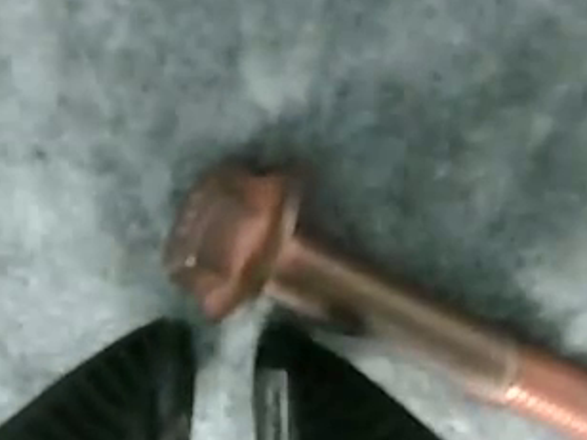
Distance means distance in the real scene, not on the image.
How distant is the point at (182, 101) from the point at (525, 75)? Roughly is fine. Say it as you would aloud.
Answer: two inches
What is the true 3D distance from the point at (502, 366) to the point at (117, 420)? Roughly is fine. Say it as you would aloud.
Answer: two inches
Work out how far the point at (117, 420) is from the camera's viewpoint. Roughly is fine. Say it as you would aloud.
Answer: four inches
